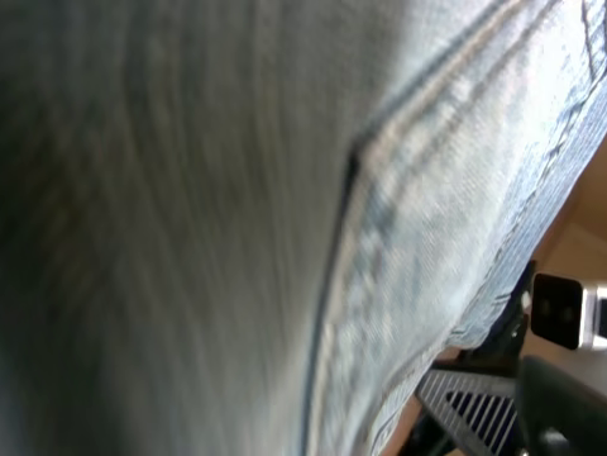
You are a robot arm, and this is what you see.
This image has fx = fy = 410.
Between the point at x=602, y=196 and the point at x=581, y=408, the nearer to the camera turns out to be the point at x=581, y=408.
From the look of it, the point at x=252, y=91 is 8.3 cm from the camera.
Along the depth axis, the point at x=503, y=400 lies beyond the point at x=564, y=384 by 13.0 cm.
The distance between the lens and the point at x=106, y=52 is 6.2 cm.
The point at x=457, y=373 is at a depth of 20.1 cm.
